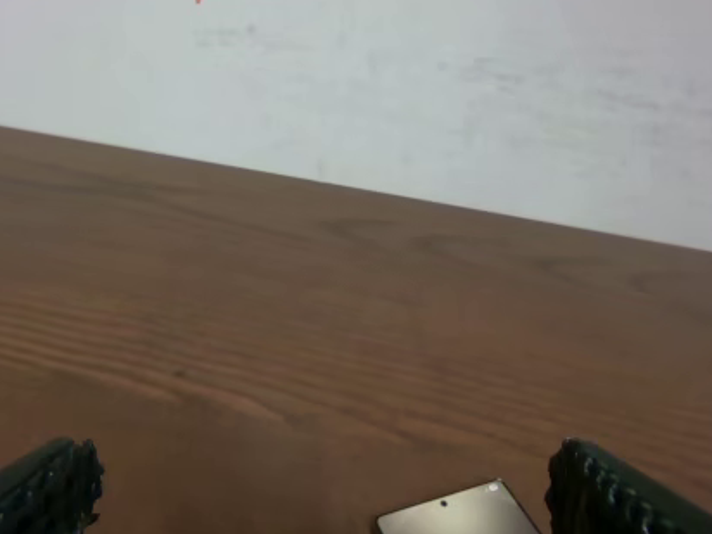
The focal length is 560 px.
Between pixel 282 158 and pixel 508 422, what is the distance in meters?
0.37

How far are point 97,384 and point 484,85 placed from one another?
439 mm

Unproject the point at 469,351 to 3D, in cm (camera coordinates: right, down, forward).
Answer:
(7.9, 6.0, 40.3)

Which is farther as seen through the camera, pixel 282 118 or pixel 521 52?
pixel 282 118

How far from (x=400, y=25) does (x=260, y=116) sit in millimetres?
165

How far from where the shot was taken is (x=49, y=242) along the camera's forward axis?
1.393 feet

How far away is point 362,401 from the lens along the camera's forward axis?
34.0 cm

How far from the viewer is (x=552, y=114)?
56.8cm

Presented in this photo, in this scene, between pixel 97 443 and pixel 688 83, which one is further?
pixel 688 83

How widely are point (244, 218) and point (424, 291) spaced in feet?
0.58

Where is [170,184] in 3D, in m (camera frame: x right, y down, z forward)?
(-0.184, -0.082, 0.547)

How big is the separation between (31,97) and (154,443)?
0.47 metres

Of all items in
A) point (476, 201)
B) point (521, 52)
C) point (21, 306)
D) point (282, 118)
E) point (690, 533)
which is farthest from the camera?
point (476, 201)

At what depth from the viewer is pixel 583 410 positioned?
1.214 ft

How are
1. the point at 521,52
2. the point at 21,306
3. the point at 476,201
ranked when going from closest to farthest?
1. the point at 21,306
2. the point at 521,52
3. the point at 476,201

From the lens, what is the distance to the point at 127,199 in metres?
0.51

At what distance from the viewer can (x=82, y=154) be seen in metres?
0.57

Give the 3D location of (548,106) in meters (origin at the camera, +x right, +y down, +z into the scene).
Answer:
(0.189, -0.158, 0.564)

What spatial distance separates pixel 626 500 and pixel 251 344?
1.005 feet

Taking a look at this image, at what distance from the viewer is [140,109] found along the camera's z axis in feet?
1.90

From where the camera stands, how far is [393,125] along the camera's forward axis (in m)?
0.58

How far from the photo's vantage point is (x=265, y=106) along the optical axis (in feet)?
1.88

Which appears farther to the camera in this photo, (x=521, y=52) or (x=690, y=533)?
(x=521, y=52)
